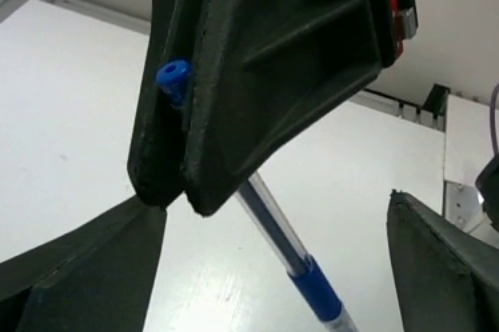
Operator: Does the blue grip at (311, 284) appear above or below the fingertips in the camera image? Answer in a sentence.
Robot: The blue grip at (311, 284) appears below the fingertips in the camera image.
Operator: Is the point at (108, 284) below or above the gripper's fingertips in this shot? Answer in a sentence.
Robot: The point at (108, 284) appears below the gripper's fingertips in the shot.
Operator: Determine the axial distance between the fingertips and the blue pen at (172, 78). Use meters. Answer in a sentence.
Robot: For the fingertips to be even with the blue pen at (172, 78), the arm must advance 0.007 meters.
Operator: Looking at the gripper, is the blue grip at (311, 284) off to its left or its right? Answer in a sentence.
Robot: To reach the blue grip at (311, 284), the hand has to go right.
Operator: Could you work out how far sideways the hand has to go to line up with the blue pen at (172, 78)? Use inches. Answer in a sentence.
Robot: The lateral offset of the blue pen at (172, 78) from the gripper fingertips is 0.8 inches to the left.
